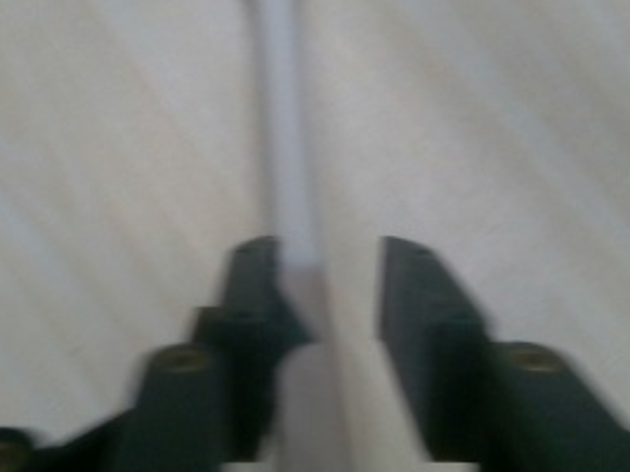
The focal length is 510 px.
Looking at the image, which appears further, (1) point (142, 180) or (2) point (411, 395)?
(1) point (142, 180)

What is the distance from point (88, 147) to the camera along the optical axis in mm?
171

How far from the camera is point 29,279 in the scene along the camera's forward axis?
0.542 feet

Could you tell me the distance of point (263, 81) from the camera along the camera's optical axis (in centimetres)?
17.4

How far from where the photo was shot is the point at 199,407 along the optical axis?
60 millimetres

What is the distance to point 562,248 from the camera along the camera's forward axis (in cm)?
17.0

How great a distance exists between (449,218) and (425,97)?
0.04 metres

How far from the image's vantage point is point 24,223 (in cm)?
16.7

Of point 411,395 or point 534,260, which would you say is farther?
point 534,260

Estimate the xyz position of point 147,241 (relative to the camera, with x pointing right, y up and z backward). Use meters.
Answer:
(-0.056, -0.002, -0.168)

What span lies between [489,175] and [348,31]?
2.67 inches

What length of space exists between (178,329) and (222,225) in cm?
3.7

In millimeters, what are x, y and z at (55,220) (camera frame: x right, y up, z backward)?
(-88, 5, -168)

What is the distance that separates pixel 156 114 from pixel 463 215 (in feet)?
0.35

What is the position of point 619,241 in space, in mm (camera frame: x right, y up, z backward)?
(97, -2, -170)

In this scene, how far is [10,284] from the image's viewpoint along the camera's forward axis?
165 mm

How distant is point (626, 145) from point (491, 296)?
0.07 metres

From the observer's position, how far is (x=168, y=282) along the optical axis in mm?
166

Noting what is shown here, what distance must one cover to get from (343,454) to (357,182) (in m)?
0.09

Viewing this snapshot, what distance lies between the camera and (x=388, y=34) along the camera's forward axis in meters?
0.18

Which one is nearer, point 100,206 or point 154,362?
point 154,362
